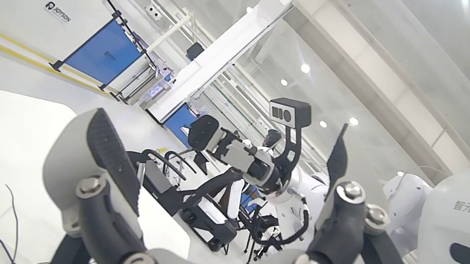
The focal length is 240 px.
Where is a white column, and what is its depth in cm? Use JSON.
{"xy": [226, 49], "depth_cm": 435.6}
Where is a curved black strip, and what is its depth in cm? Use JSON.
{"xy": [467, 256], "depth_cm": 25.5}
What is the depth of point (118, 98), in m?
4.69
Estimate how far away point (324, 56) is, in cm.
470.0
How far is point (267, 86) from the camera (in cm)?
622.3
